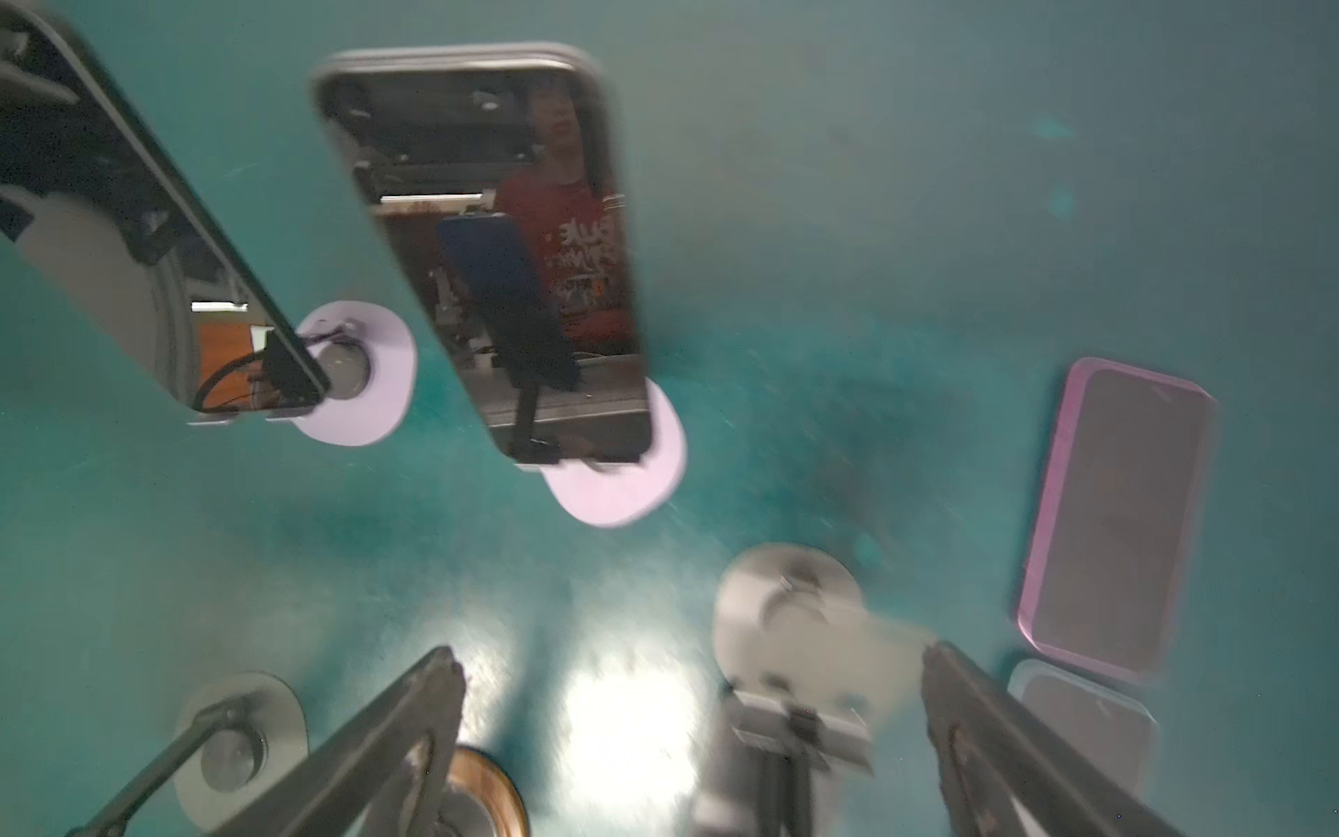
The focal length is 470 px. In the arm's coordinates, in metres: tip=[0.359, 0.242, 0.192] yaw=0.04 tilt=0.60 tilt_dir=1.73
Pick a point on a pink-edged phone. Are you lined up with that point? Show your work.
Pink-edged phone: pixel (1109, 550)
Going straight down, the gripper lands at: (698, 553)
Gap right in the picture ≈ 0.223 m
Gap up in the picture ≈ 0.005 m
Picture right, in the arm's axes = (cos(yaw), sin(yaw)) = (cos(0.04), sin(0.04)) = (0.999, 0.040)
Picture up, in the arm's axes = (-sin(yaw), cos(yaw)) = (-0.040, 0.999)
Move = gap right × picture right + gap up × picture up = 0.223 × (0.999, 0.040) + 0.005 × (-0.040, 0.999) = (0.223, 0.014) m
Goal = tip + move = (0.359, 0.242) + (0.223, 0.014) = (0.582, 0.256) m
Length of the move = √(0.223² + 0.014²) = 0.223 m
Lined up (within 0.02 m)? 0.223 ≥ 0.02, so no
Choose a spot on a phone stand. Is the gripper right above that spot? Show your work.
Phone stand: pixel (365, 353)
Going straight down, the gripper lands at: (698, 553)
Gap right in the picture ≈ -0.206 m
Gap up in the picture ≈ 0.109 m
Picture right, in the arm's axes = (cos(yaw), sin(yaw)) = (cos(0.04), sin(0.04)) = (0.999, 0.040)
Picture up, in the arm's axes = (-sin(yaw), cos(yaw)) = (-0.040, 0.999)
Move = gap right × picture right + gap up × picture up = -0.206 × (0.999, 0.040) + 0.109 × (-0.040, 0.999) = (-0.210, 0.101) m
Goal = tip + move = (0.359, 0.242) + (-0.210, 0.101) = (0.149, 0.343) m
Length of the move = √((-0.210)² + 0.101²) = 0.233 m
Lined up (within 0.02 m)? 0.233 ≥ 0.02, so no
